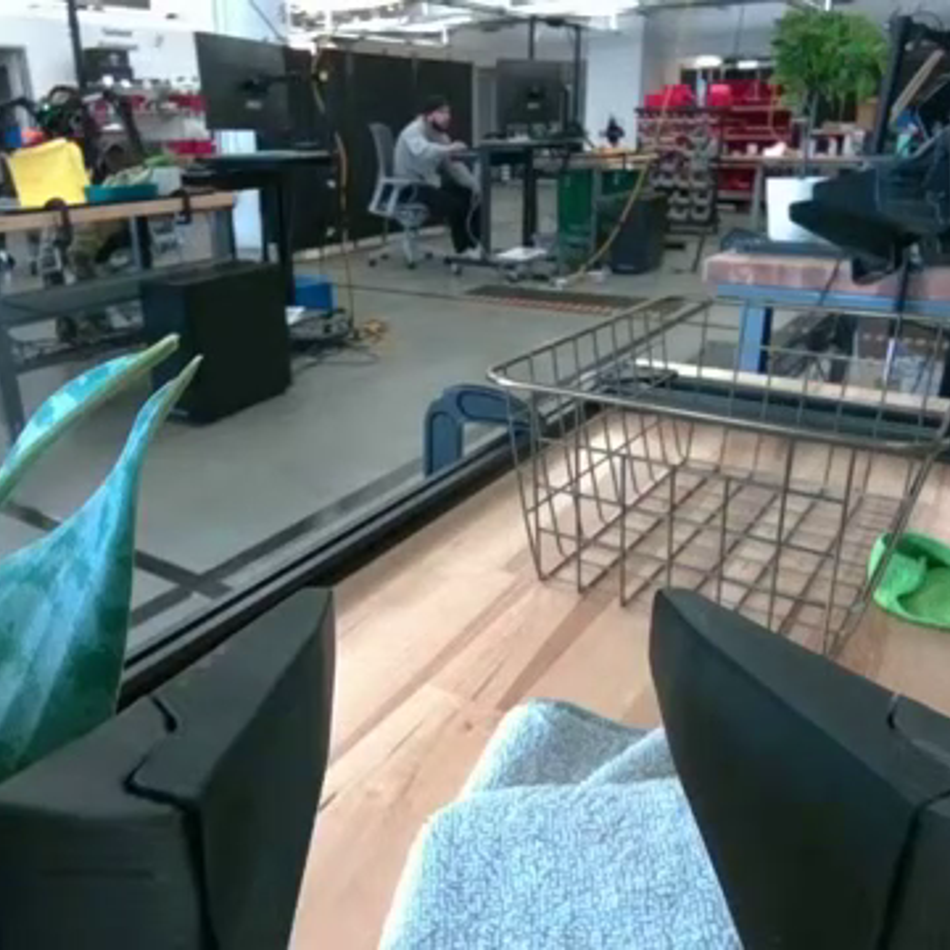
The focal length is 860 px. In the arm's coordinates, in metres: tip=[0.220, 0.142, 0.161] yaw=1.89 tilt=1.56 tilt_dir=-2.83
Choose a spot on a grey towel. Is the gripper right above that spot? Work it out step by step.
Grey towel: at (568, 845)
Spot straight below the gripper: below the picture
Gap right in the picture ≈ 0.028 m
Gap up in the picture ≈ 0.094 m
Picture right, in the arm's axes = (cos(yaw), sin(yaw)) = (cos(1.89), sin(1.89)) = (-0.314, 0.949)
Picture up, in the arm's axes = (-sin(yaw), cos(yaw)) = (-0.949, -0.314)
Move = gap right × picture right + gap up × picture up = 0.028 × (-0.314, 0.949) + 0.094 × (-0.949, -0.314) = (-0.098, -0.003) m
Target = tip + move = (0.220, 0.142) + (-0.098, -0.003) = (0.122, 0.139) m
Length of the move = √((-0.098)² + (-0.003)²) = 0.098 m
Lined up (within 0.02 m)? 0.098 ≥ 0.02, so no
